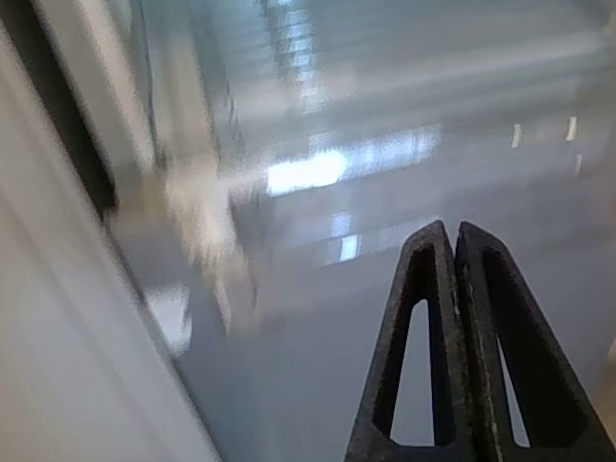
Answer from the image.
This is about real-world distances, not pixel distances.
distance the point at (222, 41) and the point at (173, 55)
=> 4.5 cm
distance the point at (205, 66) and the point at (178, 43)
=> 2.9 cm
distance the point at (130, 56) and the point at (355, 348)
=> 45.2 cm
